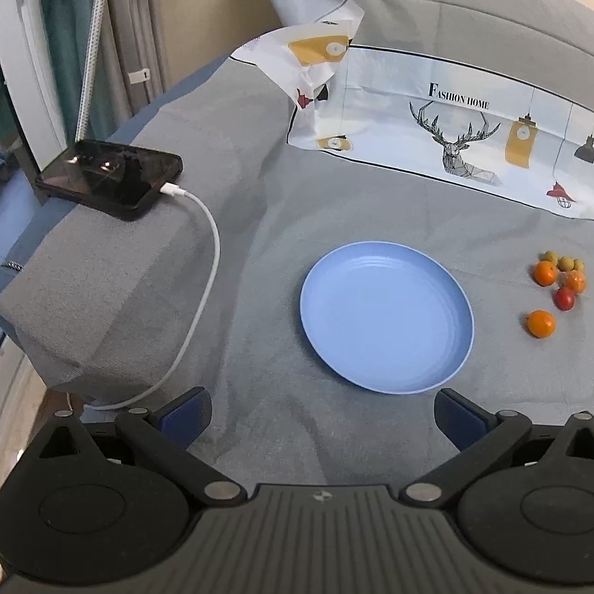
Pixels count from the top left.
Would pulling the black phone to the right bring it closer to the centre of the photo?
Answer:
yes
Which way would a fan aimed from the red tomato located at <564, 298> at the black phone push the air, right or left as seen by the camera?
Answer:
left
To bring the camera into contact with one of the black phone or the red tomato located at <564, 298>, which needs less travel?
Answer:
the black phone
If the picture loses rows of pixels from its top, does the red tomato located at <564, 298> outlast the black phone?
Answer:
yes
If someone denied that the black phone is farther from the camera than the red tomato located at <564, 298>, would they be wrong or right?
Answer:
right
